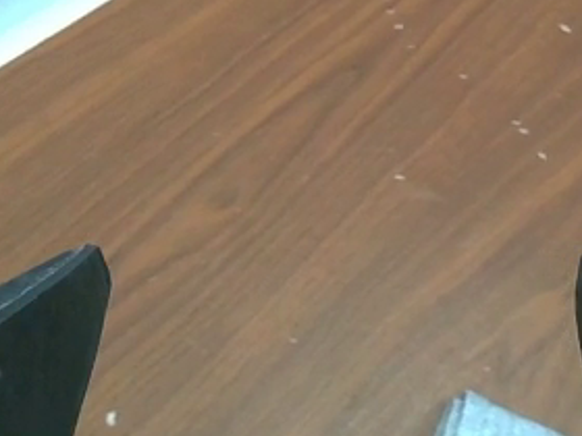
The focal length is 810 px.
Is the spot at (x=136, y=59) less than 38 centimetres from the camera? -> No.
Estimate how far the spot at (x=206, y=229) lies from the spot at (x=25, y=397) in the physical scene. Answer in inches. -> About 12 inches, straight-line.
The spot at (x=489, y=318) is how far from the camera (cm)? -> Depth: 41 centimetres.
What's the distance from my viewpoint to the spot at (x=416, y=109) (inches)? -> 19 inches from the camera.
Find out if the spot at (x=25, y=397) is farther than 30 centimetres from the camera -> No.
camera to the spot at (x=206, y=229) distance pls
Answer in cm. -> Around 43 centimetres.
